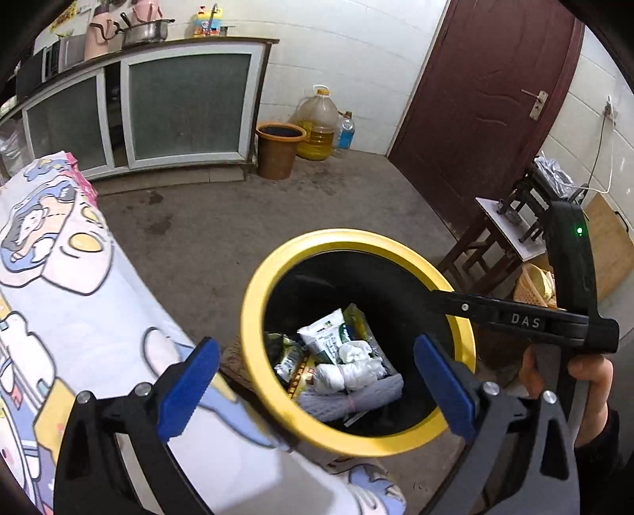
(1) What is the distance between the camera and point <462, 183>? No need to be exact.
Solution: 1.22 metres
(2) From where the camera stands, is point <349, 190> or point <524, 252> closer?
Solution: Point <524, 252>
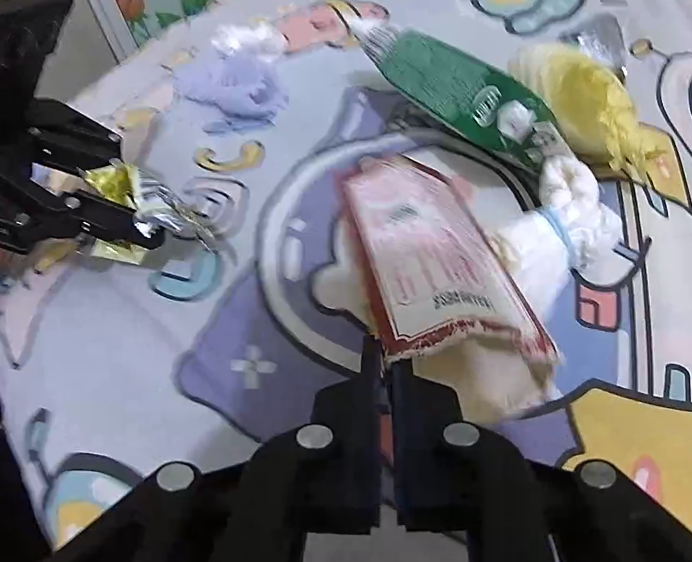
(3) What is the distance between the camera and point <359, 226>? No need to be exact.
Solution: 0.16 metres
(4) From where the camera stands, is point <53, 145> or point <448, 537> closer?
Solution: Point <448, 537>
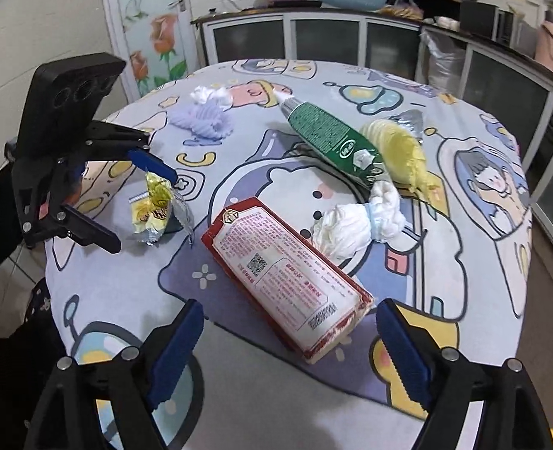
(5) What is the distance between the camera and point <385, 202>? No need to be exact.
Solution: 0.19 metres
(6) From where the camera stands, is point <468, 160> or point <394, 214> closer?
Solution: Point <394, 214>
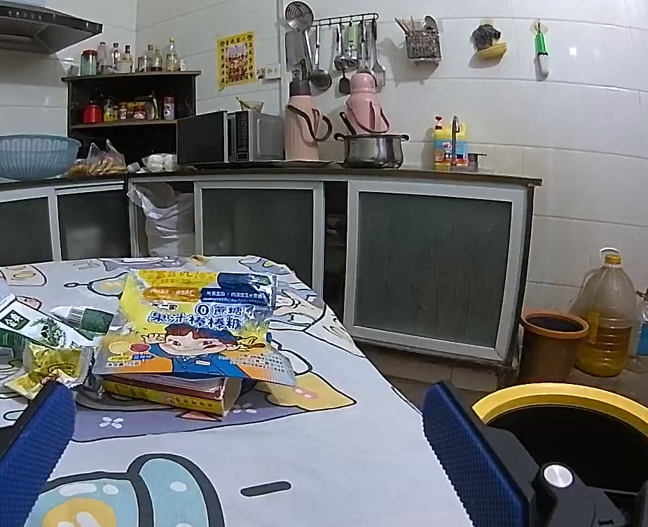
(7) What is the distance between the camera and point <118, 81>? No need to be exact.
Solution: 2.26 metres
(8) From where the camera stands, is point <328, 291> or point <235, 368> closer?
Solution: Point <235, 368>
